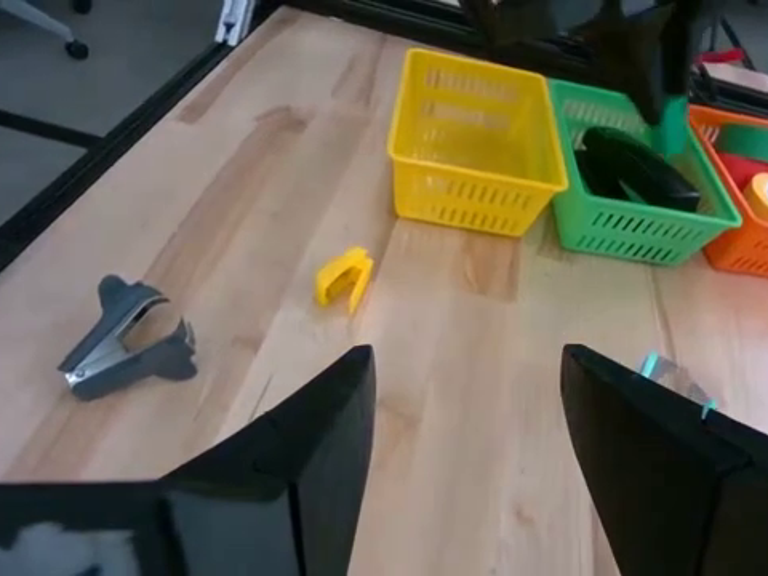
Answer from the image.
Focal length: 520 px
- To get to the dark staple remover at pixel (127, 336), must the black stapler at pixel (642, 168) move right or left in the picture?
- left
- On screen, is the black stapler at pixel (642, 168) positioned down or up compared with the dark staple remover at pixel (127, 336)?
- up
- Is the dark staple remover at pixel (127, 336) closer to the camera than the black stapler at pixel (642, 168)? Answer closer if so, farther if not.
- closer
